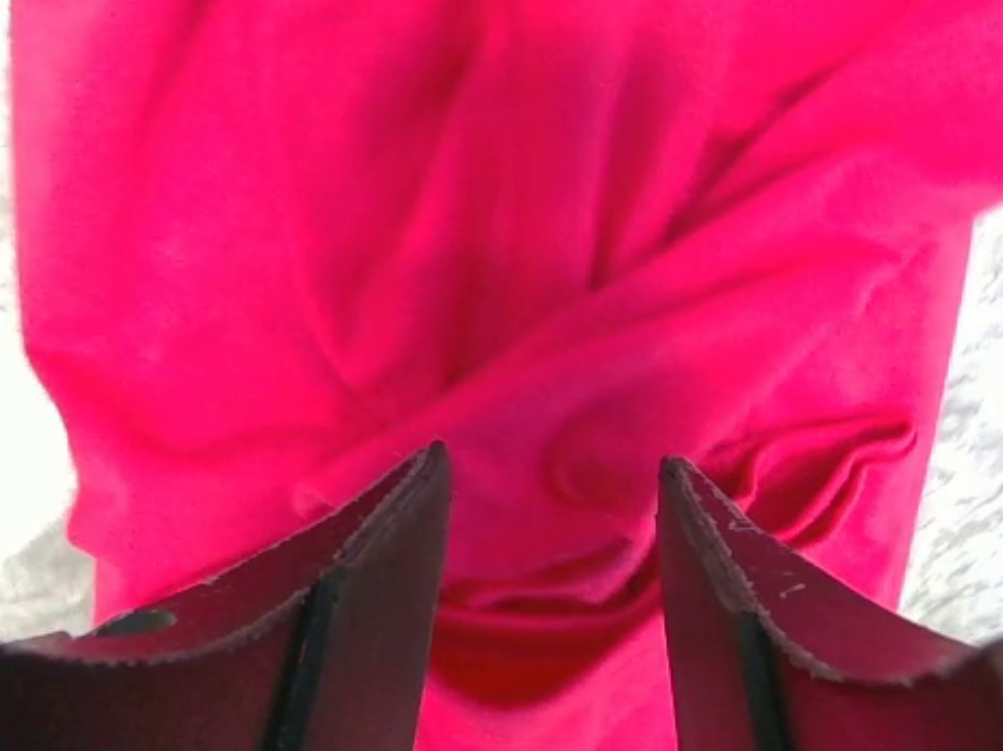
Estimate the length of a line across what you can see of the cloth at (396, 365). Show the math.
Physical span ~ 23.1 cm
Endpoints: (35, 365), (945, 365)
Apparent span = 945 - 35 = 910 px
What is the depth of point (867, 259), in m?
0.193
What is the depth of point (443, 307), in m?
0.178
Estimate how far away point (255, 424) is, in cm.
17.1
